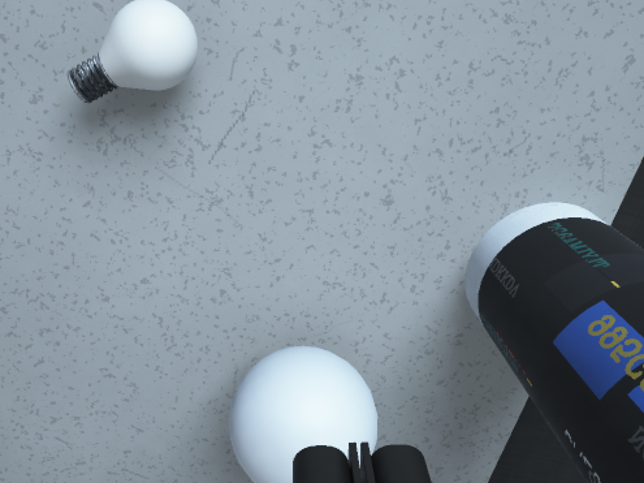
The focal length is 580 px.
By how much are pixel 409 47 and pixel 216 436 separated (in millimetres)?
182

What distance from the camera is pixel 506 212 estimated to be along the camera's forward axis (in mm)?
229

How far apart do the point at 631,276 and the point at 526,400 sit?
0.366 feet

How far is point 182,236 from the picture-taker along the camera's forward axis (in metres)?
0.218

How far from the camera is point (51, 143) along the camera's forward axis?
197mm

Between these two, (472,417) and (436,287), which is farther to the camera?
(472,417)

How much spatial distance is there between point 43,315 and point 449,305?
0.164 m

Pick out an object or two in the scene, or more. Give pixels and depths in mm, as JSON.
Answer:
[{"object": "bulb", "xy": [139, 51], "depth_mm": 163}, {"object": "ball", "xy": [298, 413], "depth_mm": 199}, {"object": "bottle", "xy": [625, 382], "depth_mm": 150}]

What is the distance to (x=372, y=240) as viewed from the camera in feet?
0.746

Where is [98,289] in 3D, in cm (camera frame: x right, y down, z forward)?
(-8.8, 1.9, 22.3)

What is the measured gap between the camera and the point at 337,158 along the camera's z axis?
0.212 meters

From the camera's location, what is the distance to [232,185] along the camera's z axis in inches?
8.33

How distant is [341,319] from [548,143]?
103 mm

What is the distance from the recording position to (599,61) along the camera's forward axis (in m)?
0.208

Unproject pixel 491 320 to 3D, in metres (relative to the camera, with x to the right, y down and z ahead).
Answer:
(0.060, 0.028, 0.215)

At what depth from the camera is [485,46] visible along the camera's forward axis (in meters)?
0.201
